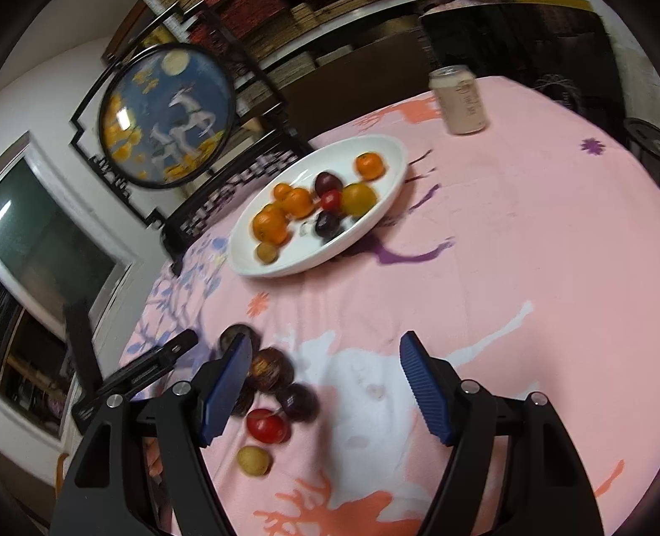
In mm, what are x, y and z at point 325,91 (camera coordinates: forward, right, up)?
(937, -17, 773)

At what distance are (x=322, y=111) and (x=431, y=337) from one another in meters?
1.14

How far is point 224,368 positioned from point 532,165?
11.92 inches

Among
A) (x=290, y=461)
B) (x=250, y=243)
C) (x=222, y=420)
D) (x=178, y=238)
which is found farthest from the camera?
(x=178, y=238)

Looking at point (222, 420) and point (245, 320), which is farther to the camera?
point (245, 320)

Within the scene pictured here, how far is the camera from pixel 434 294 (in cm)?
17.6

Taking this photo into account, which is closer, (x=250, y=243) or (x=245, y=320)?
(x=245, y=320)

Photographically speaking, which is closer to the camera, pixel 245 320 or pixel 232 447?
pixel 232 447

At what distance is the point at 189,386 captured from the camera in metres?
0.07

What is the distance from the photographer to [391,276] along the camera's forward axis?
0.21 m

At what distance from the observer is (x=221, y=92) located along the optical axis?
0.37 metres

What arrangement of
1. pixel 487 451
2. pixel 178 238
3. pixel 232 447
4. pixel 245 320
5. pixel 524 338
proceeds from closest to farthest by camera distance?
1. pixel 487 451
2. pixel 524 338
3. pixel 232 447
4. pixel 245 320
5. pixel 178 238

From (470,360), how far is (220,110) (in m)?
0.53

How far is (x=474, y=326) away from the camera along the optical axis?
0.14 m

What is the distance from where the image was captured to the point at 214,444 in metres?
0.18

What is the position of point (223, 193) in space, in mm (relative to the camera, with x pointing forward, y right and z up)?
(492, -224, 157)

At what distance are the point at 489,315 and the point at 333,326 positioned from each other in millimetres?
120

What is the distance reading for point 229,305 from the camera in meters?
0.30

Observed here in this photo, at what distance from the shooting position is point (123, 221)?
105.5 cm

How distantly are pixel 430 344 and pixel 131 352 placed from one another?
1.802ft

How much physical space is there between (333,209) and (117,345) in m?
1.34

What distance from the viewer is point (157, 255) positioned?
123.1 cm

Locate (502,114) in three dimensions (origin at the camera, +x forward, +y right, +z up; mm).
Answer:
(265, 254, 225)
